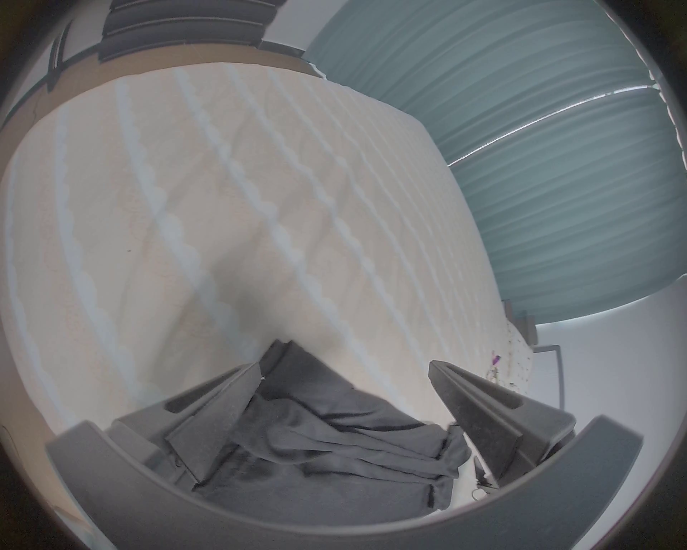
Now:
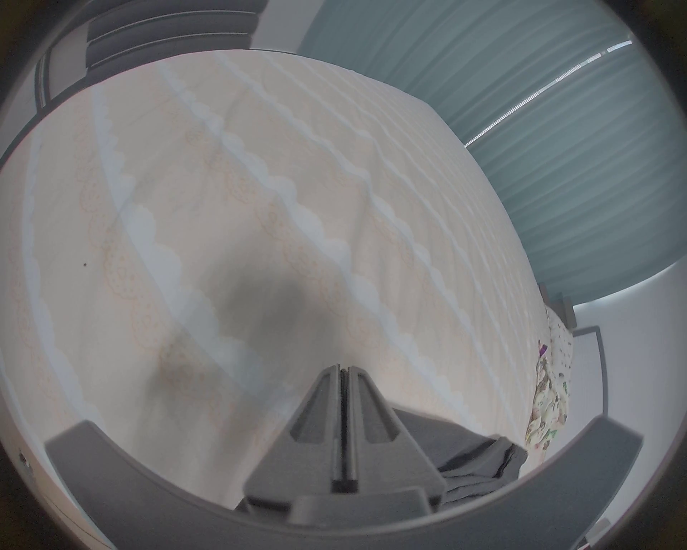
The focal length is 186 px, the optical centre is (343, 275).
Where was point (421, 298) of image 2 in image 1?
[360, 297]
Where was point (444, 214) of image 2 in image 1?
[399, 233]
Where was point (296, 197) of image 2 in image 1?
[277, 217]
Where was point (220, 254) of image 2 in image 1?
[225, 253]
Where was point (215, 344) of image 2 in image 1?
[218, 307]
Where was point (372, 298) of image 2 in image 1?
[320, 292]
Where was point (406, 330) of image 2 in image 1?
[343, 317]
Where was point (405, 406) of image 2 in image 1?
[337, 370]
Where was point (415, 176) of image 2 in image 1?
[379, 200]
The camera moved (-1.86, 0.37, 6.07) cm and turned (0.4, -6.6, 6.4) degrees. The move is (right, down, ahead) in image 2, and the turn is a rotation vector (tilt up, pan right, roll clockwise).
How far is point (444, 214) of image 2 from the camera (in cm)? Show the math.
Same point in image 1: (399, 233)
Lens distortion: too large to triangulate
Estimated depth ≈ 22.7 cm
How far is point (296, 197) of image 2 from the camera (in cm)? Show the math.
Same point in image 1: (277, 217)
Lens distortion: small
Corrected for the turn = (277, 217) rotated by (-0.4, 6.6, -6.4) degrees = (295, 227)
Disparity in y = 227 - 197 = 30 px
Pixels from centre = 227 - 275 = -48 px
Depth = (focal length * move down - pixels from centre * move ahead) / disparity = (186 * 0.37 - (-48) * 6.07) / 30 = (68.82 - (-291.36)) / 30 = 360.18 / 30 = 12.0 cm
